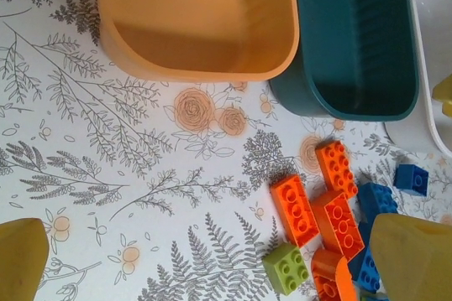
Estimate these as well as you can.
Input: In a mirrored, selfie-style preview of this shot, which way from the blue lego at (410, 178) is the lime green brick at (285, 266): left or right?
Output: Right
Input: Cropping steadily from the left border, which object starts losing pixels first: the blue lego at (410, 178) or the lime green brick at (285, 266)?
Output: The lime green brick
